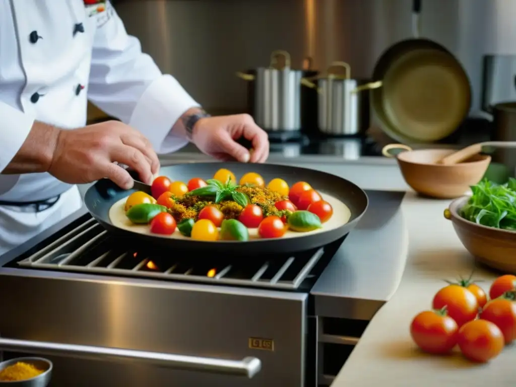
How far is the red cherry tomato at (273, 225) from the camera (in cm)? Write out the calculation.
Opposite edges: (257, 229), (286, 228)
Actual size ≈ 3.4 cm
Size in the image = √((286 − 257)² + (229 − 228)²) = 29 px
Focal length ≈ 1080 px
Depth = focal length × actual size / size in the image = 1080 × 3.4 / 29 = 126.6 cm
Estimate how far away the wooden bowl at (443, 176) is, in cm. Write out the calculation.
Opposite edges: (381, 151), (489, 163)
Actual size ≈ 15.7 cm
Size in the image = √((489 − 381)² + (163 − 151)²) = 109 px
Depth = focal length × actual size / size in the image = 1080 × 15.7 / 109 = 155.6 cm
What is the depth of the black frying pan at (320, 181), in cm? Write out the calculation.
Opposite edges: (84, 198), (367, 209)
Actual size ≈ 36.8 cm
Size in the image = √((367 − 84)² + (209 − 198)²) = 283 px
Depth = focal length × actual size / size in the image = 1080 × 36.8 / 283 = 140.4 cm
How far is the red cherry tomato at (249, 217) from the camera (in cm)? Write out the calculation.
Opposite edges: (258, 206), (246, 226)
Actual size ≈ 3.0 cm
Size in the image = √((258 − 246)² + (226 − 206)²) = 23 px
Depth = focal length × actual size / size in the image = 1080 × 3.0 / 23 = 140.9 cm
